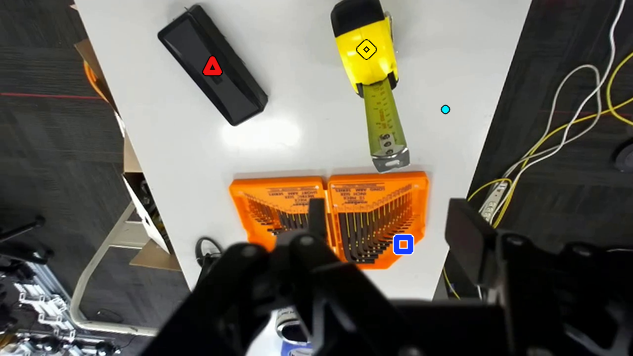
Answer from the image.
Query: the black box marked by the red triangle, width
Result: 52 millimeters
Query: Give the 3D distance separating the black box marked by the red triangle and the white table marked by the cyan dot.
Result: 259 millimeters
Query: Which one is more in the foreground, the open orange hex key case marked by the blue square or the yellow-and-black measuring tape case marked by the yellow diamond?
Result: the yellow-and-black measuring tape case
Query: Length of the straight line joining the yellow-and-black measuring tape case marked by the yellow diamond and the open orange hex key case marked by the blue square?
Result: 325 millimeters
